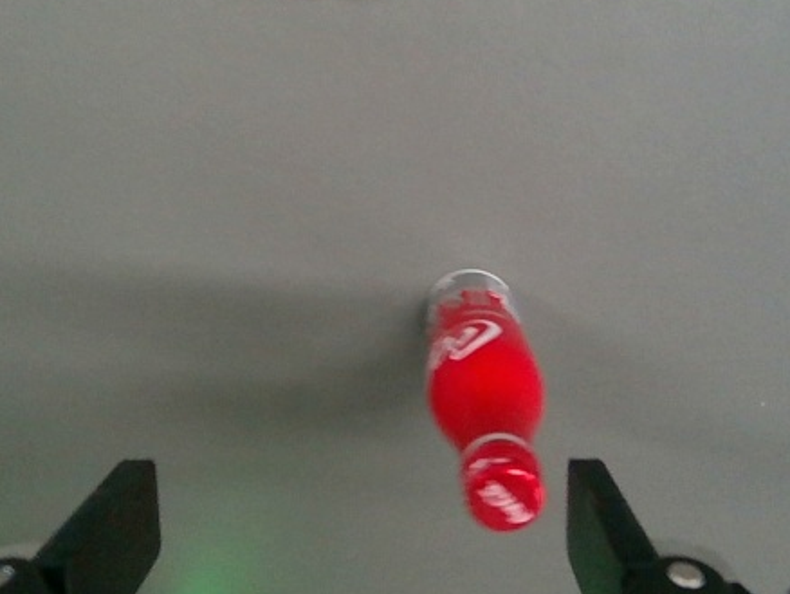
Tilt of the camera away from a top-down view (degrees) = 19
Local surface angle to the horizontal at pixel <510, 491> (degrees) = 23
